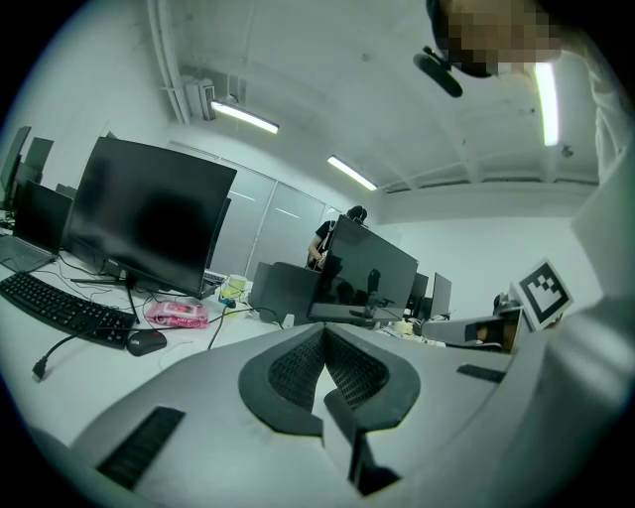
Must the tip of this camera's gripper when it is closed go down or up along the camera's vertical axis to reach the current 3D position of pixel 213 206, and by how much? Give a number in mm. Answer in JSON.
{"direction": "up", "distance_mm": 172}

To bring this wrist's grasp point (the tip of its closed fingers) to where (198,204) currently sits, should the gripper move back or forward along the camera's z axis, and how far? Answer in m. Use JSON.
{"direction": "forward", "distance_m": 0.204}

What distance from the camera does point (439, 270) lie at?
238.2 centimetres

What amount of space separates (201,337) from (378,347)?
45.5 centimetres

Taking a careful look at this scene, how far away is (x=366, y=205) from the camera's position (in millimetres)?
3873

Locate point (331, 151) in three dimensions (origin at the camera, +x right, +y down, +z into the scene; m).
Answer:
(0.287, -2.434, 3.190)

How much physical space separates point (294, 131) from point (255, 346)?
3.819 meters

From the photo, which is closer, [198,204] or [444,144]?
[198,204]

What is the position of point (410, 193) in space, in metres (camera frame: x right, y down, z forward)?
(2.383, -1.552, 3.465)

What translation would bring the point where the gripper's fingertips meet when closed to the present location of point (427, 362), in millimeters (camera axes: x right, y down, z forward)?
(41, -3, -60)

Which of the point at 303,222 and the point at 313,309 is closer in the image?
the point at 313,309

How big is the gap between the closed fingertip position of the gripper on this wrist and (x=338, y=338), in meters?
0.022

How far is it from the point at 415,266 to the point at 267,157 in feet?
10.196

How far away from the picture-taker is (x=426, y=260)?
2.661 m

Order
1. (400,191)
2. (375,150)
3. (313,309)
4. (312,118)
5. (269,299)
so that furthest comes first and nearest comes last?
(400,191)
(375,150)
(312,118)
(269,299)
(313,309)

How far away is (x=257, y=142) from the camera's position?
244.5 cm

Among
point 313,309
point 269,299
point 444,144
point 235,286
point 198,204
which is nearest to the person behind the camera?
point 198,204

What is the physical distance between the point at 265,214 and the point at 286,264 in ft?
8.069

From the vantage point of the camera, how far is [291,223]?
2967 millimetres

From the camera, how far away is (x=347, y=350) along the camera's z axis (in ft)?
0.261

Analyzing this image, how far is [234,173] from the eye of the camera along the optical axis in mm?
343

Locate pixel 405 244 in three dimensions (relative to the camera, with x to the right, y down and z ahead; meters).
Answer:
(1.958, -0.185, 3.168)

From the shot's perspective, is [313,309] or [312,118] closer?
[313,309]

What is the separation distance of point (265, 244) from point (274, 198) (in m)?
0.907

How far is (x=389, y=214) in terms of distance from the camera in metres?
3.844

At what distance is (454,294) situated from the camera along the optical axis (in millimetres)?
2014

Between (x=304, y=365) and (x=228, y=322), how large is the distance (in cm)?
49.7
